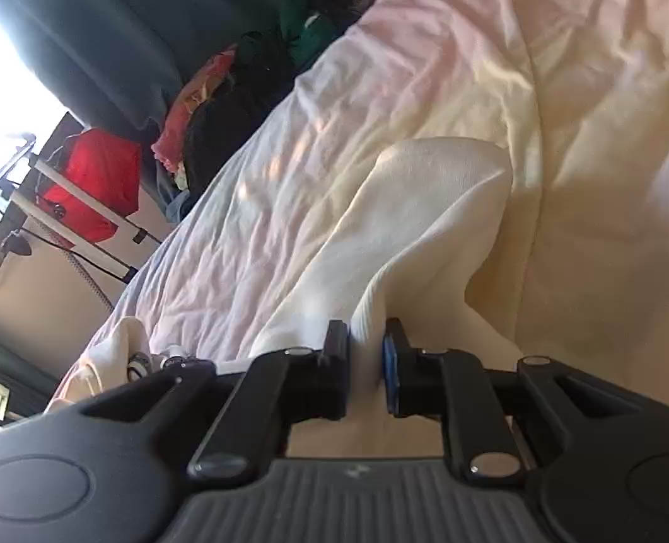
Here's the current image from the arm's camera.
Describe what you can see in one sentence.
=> My black two-fingered gripper is at a cream-coloured cloth lying on a pastel bedspread, with dark curtains, a metal frame and some red and dark items in the background.
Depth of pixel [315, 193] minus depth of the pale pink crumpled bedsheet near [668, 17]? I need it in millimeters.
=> 224
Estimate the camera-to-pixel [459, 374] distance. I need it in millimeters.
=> 88
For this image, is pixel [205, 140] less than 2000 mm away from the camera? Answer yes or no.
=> yes
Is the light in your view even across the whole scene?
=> No, the top left corner is very bright and washed out, while other parts are in shade.
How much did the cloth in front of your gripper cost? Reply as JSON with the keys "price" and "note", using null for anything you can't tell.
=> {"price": null, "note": "The photo doesn't show what the cloth cost, so I can't tell."}
